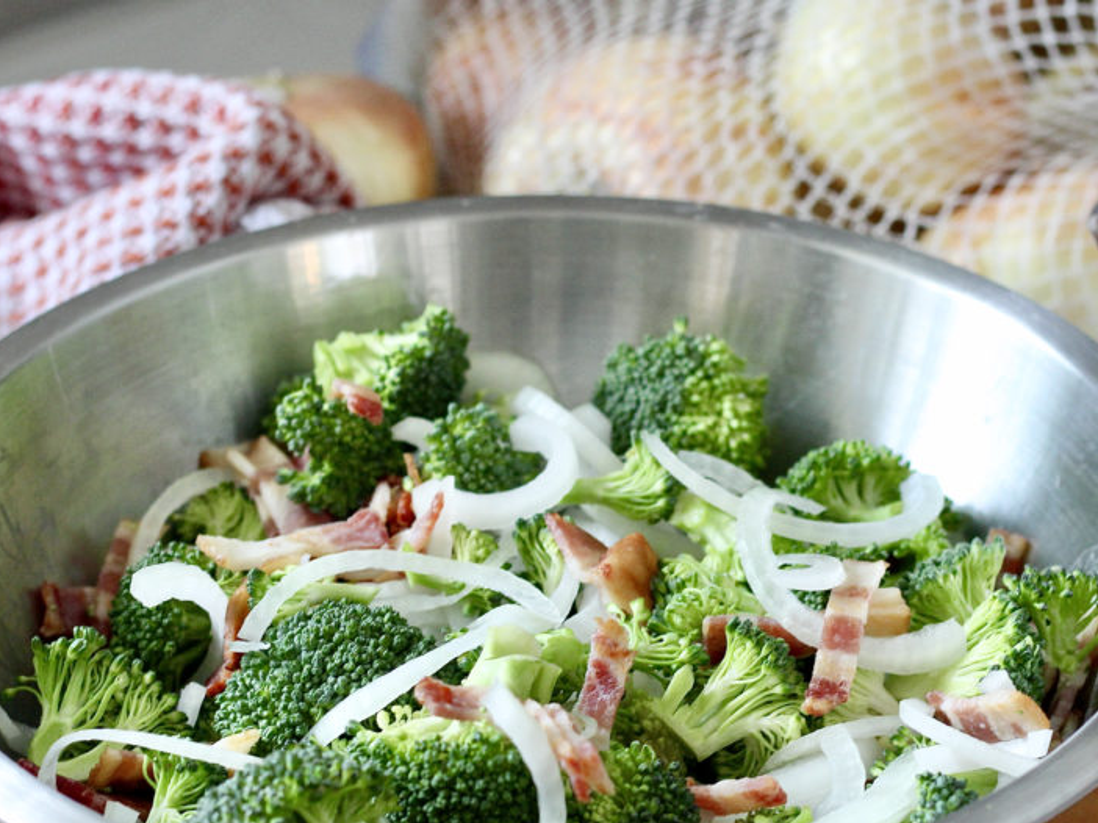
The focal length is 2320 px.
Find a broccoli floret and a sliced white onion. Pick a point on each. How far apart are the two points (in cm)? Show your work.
Broccoli floret: pixel (301, 819), depth ≈ 42.2 cm
Sliced white onion: pixel (391, 562), depth ≈ 50.2 cm
Gap across the image ≈ 4.7 cm
Depth gap = 50.2 - 42.2 = 8.0 cm
Distance = sqrt(gap across the image^2 + depth gap^2) = sqrt(4.7^2 + 8.0^2) = 9.3 cm
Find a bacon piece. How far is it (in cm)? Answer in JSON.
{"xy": [297, 543], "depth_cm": 51.6}
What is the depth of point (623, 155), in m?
0.673
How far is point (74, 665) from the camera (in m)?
0.483
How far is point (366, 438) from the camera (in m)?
0.543
